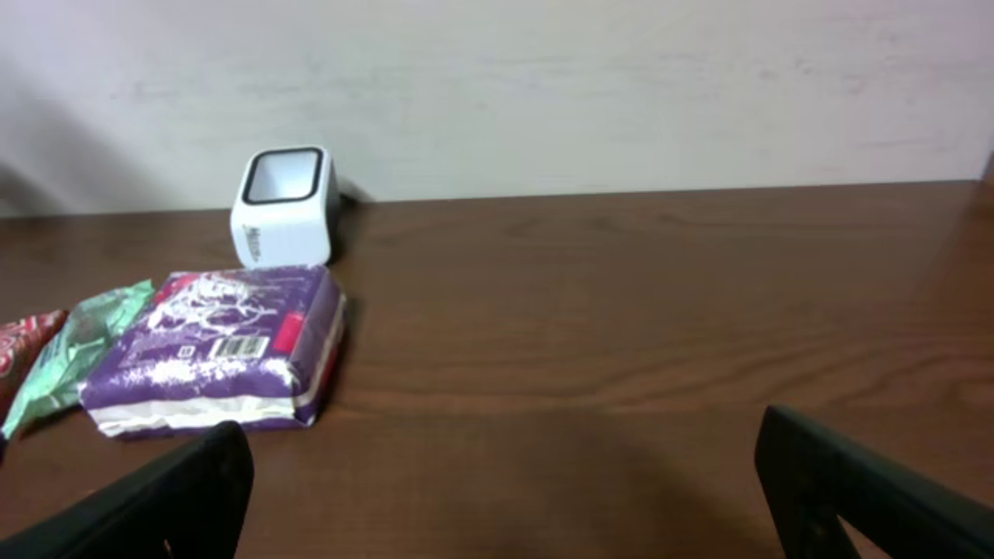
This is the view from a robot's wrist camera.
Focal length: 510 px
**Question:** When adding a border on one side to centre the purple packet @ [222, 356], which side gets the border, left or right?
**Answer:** left

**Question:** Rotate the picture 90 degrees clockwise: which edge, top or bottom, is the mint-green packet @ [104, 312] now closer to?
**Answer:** top

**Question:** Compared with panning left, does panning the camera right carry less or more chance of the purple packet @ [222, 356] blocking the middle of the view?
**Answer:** less

